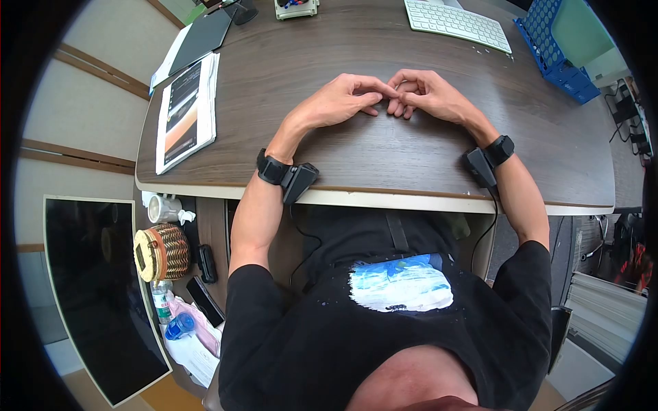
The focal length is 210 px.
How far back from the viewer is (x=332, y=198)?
13.91 inches

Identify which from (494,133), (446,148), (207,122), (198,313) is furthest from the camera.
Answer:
(198,313)

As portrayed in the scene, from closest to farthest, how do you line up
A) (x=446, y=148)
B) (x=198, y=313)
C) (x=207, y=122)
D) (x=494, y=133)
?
1. (x=494, y=133)
2. (x=446, y=148)
3. (x=207, y=122)
4. (x=198, y=313)

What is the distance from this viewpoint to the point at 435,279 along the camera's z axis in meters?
0.282

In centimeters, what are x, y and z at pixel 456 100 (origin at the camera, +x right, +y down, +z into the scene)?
(17.8, -16.2, 24.6)

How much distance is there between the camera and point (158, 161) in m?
0.403

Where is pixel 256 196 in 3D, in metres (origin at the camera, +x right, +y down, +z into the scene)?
(-0.122, -0.019, 0.302)

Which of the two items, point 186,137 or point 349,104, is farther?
point 186,137

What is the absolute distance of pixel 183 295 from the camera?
0.523 metres

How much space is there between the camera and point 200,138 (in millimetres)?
376

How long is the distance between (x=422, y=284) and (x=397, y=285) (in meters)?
0.037

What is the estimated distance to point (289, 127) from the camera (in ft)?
0.884

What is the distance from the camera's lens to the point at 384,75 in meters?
0.345

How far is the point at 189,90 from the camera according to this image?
0.398m

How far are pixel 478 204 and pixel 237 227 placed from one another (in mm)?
422

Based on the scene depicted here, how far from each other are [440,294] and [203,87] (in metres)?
0.658

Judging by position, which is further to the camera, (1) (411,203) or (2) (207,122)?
(2) (207,122)

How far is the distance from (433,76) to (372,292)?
342mm

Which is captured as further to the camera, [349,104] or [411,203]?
[411,203]

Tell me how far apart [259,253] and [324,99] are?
0.867 feet

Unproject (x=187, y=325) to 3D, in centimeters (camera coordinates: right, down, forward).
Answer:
(-48.9, 38.1, 48.2)

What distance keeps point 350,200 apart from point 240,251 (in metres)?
0.207

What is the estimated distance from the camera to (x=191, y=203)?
523 mm
